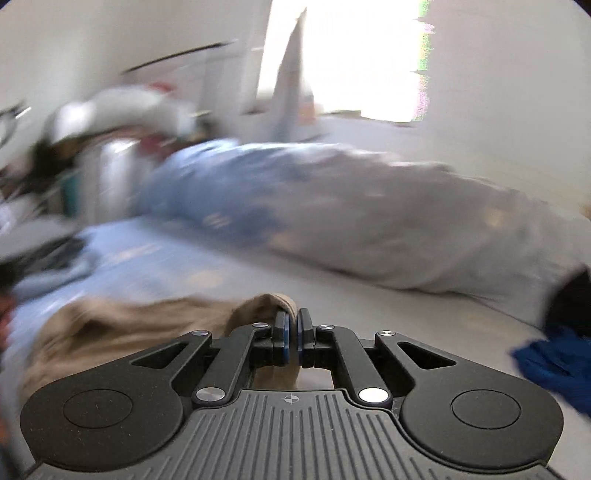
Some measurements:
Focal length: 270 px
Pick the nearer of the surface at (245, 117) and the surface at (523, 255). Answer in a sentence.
I'd say the surface at (523, 255).
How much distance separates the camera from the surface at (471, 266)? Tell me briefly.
581 millimeters or so.
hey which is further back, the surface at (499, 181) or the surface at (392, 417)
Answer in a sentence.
The surface at (499, 181) lies farther out.
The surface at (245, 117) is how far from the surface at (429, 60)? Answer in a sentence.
They're about 1035 millimeters apart.
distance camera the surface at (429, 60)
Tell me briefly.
963 millimeters.
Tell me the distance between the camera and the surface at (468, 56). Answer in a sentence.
It's roughly 860 millimeters from the lens.
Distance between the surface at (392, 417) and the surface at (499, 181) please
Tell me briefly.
Somewhere around 1324 millimeters.
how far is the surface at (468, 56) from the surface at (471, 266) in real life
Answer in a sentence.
That's roughly 1048 millimeters.
